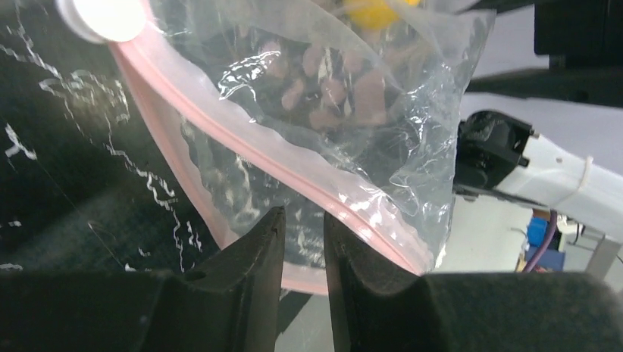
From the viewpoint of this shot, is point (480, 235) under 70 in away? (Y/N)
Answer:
N
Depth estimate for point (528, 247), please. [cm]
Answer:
roughly 271.9 cm
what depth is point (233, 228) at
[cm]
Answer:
roughly 25.8 cm
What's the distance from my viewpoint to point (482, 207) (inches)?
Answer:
roughly 115.7 in
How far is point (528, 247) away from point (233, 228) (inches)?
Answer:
roughly 123.7 in
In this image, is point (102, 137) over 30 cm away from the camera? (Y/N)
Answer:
N
